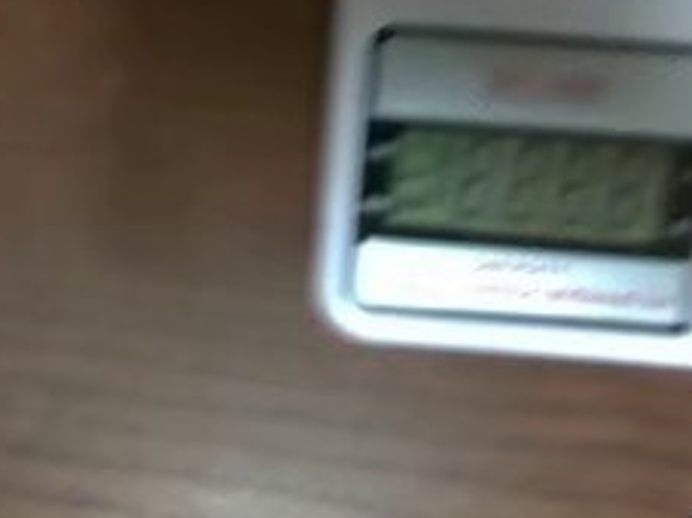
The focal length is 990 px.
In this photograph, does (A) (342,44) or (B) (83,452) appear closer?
(A) (342,44)

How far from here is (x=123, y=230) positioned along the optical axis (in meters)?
0.209

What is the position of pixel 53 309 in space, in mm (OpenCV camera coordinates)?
(-64, 11, 209)

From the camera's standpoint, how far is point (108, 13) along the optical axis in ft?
0.673

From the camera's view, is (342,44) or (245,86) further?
(245,86)

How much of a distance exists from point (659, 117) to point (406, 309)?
0.060 meters

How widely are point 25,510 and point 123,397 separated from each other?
0.034 metres

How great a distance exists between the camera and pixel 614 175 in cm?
19.7

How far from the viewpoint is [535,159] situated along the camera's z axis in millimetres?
195

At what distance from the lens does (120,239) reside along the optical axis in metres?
0.209

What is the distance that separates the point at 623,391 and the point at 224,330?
0.281 ft

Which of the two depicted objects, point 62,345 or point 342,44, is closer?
point 342,44

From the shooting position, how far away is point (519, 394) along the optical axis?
21.9 centimetres

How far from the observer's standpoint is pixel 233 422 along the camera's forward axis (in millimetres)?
214

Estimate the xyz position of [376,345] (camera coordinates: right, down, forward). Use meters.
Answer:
(0.006, 0.019, 0.216)

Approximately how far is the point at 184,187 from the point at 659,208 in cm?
9.5

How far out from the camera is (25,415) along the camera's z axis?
0.692 ft

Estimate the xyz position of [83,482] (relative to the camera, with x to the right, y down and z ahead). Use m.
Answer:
(-0.058, 0.049, 0.213)

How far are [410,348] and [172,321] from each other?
2.02 inches

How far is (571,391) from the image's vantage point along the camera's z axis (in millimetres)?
219

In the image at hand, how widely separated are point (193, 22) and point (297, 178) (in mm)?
40
